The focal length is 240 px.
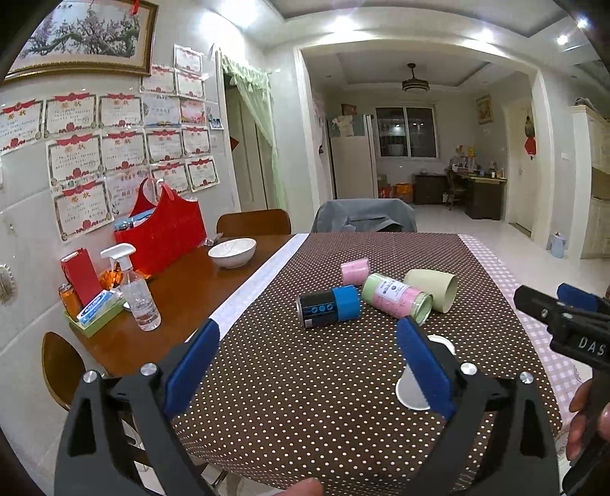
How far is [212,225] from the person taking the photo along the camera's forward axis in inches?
56.78

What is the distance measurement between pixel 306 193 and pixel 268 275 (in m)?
1.987

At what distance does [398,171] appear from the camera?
4.575 metres

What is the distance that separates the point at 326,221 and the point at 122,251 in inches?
36.69

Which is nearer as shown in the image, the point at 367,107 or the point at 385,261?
the point at 385,261

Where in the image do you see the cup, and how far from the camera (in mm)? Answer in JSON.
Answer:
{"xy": [410, 385], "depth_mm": 250}

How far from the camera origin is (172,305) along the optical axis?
0.560m

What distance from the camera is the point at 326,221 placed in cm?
116.7

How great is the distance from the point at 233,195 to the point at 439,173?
450.0cm

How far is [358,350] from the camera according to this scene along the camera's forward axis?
1.191 ft

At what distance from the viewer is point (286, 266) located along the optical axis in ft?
2.313

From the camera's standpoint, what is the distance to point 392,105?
3980 mm

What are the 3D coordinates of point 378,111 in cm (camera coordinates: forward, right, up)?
(417.3, 153.8, 308.9)

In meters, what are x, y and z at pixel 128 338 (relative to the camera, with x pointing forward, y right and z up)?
(0.425, -0.435, -0.201)

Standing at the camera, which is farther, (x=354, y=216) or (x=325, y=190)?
(x=325, y=190)

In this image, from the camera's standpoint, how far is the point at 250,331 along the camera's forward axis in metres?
0.442

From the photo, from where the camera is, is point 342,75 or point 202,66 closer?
point 202,66

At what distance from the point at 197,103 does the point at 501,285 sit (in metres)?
1.748
